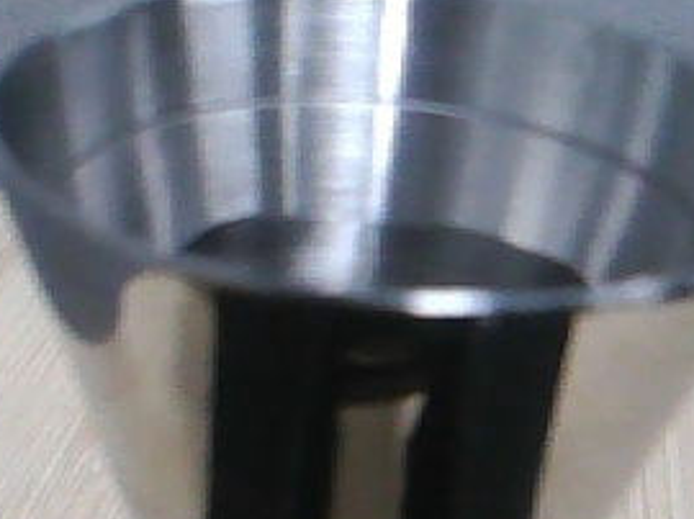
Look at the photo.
How much further from the lens than point column 631, row 425 is point column 65, row 396 in m? Answer: 0.184m
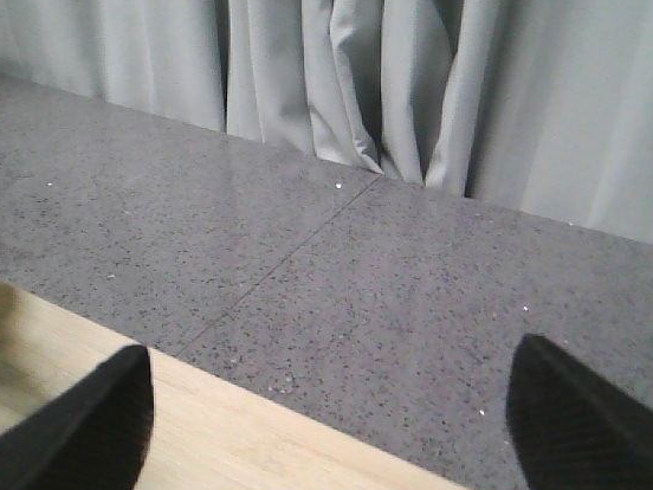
How much further from the lens than point column 290, row 310 is point column 73, row 6 in m? Answer: 0.294m
